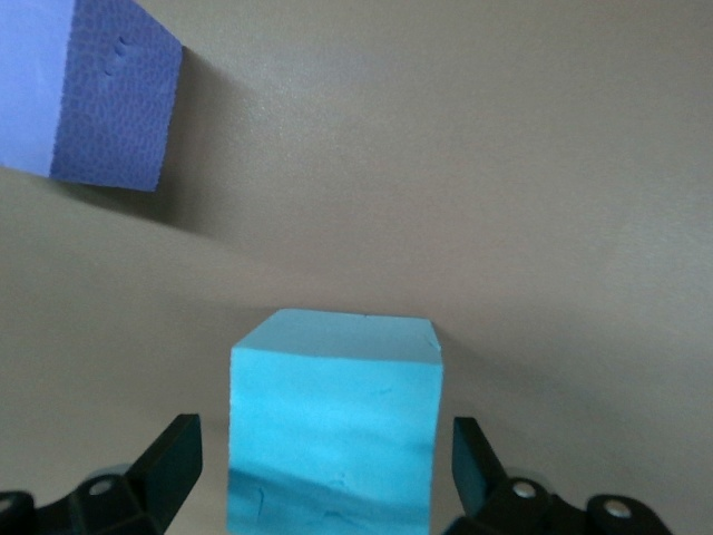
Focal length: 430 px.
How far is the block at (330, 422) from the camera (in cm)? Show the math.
True size ≈ 5.9 cm
Opposite edges: (230, 420), (435, 426)
Size in pixels = √((435 − 230)² + (426 − 420)²) = 205 px
Depth = focal length × true size / size in pixels = 430 × 5.9 / 205 = 12.4 cm
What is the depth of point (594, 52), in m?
0.16
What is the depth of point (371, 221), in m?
0.17
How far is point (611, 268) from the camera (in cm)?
16.8
